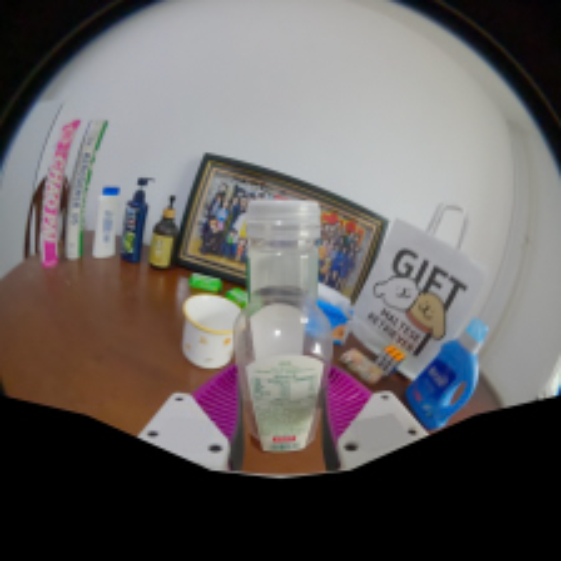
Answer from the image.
need distance the point at [381, 356] to the point at [457, 194]
Measure in inches. Answer in a sentence. Answer: A straight line from the point at [381, 356] to the point at [457, 194] would be 31.0 inches long.
need distance the green lid seen at [209, 286] to the point at [429, 174]
Measure in inches. Answer in a sentence. Answer: A straight line from the green lid seen at [209, 286] to the point at [429, 174] would be 35.0 inches long.
need distance the point at [366, 116] to the point at [291, 196]
Measure in inches. Answer in a sentence. Answer: A straight line from the point at [366, 116] to the point at [291, 196] would be 17.0 inches long.
need distance the point at [336, 409] to the point at [354, 404]
Measure in inches. Answer in a sentence. Answer: A straight line from the point at [336, 409] to the point at [354, 404] would be 0.4 inches long.
What is the distance between the camera and the green lid seen at [209, 286], in inches? Answer in a sentence. Answer: Along the camera's viewing axis, the green lid seen at [209, 286] is 21.2 inches out.
The point at [354, 404] and the point at [381, 356]: which is further from the camera? Answer in a sentence. Answer: In this photo, of the point at [354, 404] and the point at [381, 356], the more distant one is the point at [381, 356].
